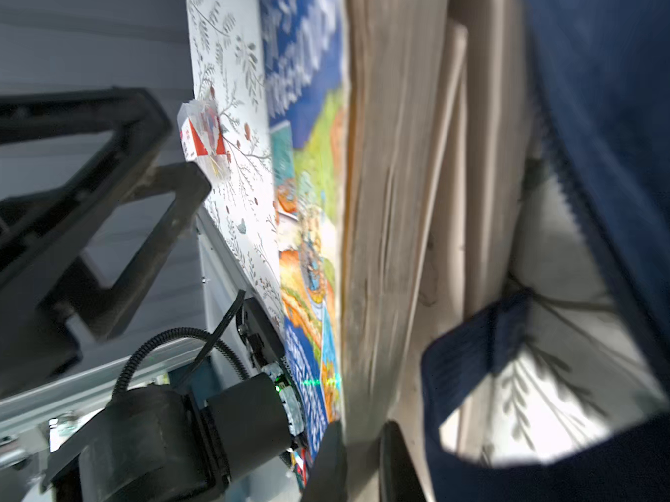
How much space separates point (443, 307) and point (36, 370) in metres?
0.132

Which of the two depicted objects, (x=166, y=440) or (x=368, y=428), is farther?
(x=166, y=440)

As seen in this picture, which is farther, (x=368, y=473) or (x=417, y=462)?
(x=417, y=462)

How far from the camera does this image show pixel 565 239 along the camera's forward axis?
3.27 inches

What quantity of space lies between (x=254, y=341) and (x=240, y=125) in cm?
18.5

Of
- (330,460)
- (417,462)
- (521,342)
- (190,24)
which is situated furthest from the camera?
(190,24)

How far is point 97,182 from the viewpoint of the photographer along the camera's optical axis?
10.0 centimetres

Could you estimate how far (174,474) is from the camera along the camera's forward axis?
0.211m

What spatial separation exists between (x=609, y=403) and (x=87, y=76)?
46.2cm

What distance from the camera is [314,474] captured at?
0.074 metres

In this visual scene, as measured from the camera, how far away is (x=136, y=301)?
0.502ft

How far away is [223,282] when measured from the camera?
43.3cm

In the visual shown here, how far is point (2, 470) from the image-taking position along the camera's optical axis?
0.670 metres

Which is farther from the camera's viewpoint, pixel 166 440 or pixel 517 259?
pixel 166 440

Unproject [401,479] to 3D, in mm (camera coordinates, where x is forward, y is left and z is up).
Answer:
(70, -14, -45)

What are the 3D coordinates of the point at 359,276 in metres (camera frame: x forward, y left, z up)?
(0.077, -0.006, -0.005)

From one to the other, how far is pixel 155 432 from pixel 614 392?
245 mm

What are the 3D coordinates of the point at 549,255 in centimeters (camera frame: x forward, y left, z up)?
(8.7, -6.0, -0.1)

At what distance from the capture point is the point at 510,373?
10.6cm

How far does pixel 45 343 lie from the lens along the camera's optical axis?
0.408ft

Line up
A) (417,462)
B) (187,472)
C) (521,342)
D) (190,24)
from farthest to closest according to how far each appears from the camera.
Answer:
1. (190,24)
2. (187,472)
3. (417,462)
4. (521,342)

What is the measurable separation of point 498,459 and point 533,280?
2.71 inches

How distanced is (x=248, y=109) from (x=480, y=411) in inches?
9.04
